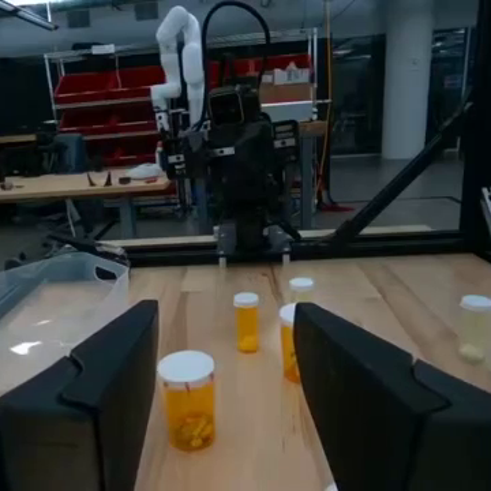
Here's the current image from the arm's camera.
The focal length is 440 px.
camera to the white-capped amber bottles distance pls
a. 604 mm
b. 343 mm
b.
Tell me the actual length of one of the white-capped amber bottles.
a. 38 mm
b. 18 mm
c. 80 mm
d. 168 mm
c.
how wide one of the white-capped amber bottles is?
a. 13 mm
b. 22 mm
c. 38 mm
c.
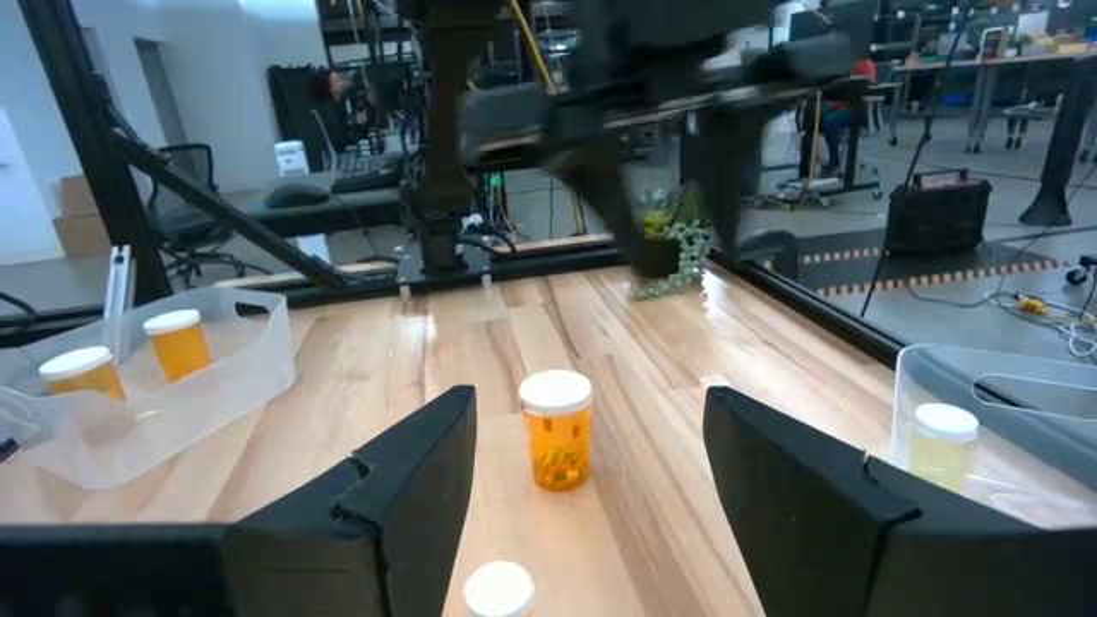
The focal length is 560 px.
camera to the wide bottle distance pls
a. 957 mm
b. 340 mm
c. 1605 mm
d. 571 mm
b.
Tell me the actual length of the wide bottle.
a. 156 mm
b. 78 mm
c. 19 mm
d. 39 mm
b.
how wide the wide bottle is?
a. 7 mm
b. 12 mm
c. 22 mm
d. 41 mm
d.
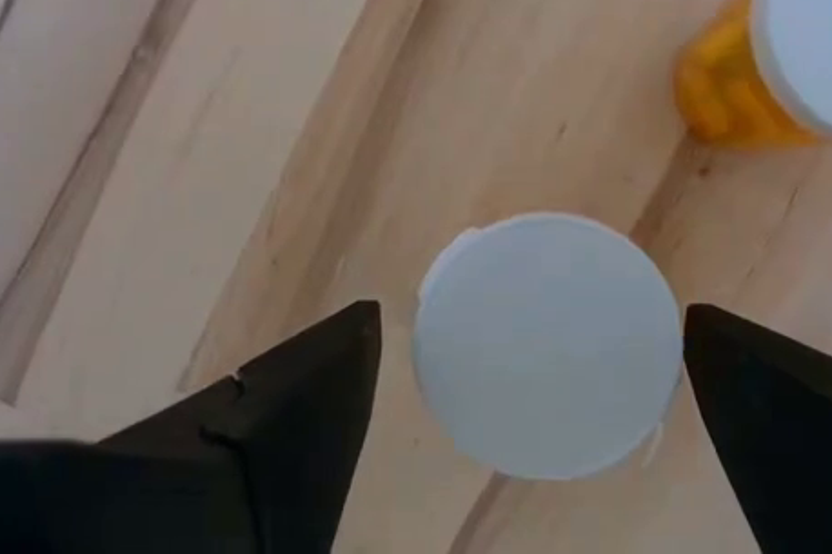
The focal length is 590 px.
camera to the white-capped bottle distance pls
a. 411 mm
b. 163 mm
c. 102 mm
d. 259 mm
c.
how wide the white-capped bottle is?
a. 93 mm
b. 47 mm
b.
